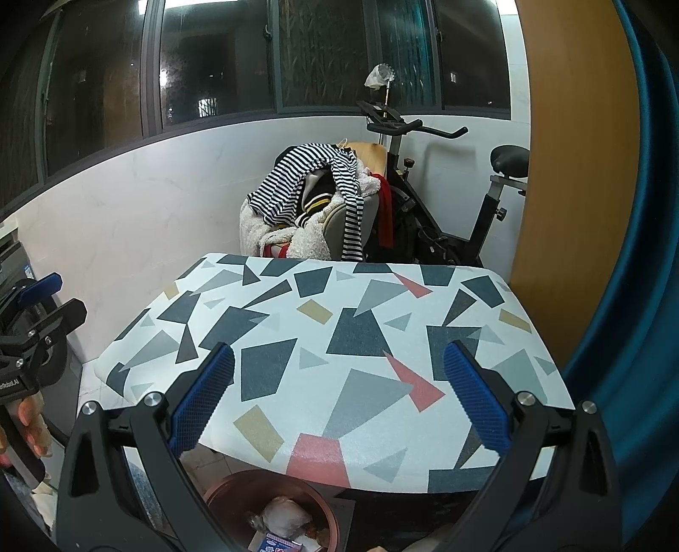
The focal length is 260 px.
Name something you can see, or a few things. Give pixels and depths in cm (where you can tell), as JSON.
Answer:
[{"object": "exercise bike", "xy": [485, 221], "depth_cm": 94.0}, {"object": "brown round bin", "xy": [238, 496]}, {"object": "patterned table", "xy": [339, 340], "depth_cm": 48.4}, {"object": "blue curtain", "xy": [628, 255]}, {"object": "blue-and-white wrapper", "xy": [275, 543]}]

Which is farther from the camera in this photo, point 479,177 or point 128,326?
point 479,177

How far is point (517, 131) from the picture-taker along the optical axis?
0.866 meters

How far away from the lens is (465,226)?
4.296 feet

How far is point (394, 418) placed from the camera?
32.8 centimetres

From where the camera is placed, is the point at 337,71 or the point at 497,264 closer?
the point at 497,264

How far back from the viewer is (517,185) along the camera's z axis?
2.549 feet

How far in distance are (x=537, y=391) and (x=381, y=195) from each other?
3.045 ft

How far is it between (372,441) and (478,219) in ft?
3.149

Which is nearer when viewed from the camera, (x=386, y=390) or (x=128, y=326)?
(x=386, y=390)

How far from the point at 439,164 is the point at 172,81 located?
62.07 inches

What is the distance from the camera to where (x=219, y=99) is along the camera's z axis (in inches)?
43.61

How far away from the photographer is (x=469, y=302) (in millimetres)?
552

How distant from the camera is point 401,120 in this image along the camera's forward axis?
1186mm

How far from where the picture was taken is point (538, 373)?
1.120 feet

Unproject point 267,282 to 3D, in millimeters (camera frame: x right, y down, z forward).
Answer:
(-195, 29, 692)

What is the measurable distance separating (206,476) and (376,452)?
0.733m

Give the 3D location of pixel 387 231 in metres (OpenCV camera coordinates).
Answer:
(0.213, -0.184, 1.156)
